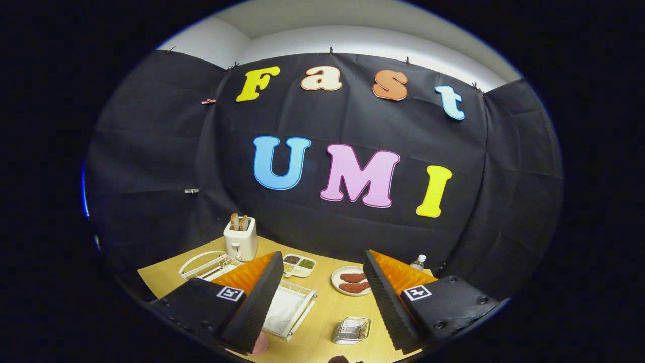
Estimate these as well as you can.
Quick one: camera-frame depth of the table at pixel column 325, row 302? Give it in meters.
In this image, the depth of the table at pixel column 325, row 302 is roughly 0.427 meters.

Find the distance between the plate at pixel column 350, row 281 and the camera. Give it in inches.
The camera sees the plate at pixel column 350, row 281 at a depth of 21.5 inches.

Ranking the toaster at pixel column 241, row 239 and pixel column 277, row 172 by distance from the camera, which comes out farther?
In terms of distance to the camera, between the toaster at pixel column 241, row 239 and pixel column 277, row 172 the larger belongs to pixel column 277, row 172.

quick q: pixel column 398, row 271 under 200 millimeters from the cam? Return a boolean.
true

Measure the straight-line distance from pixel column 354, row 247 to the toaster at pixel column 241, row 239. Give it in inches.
The real-world distance between pixel column 354, row 247 and the toaster at pixel column 241, row 239 is approximately 21.6 inches.

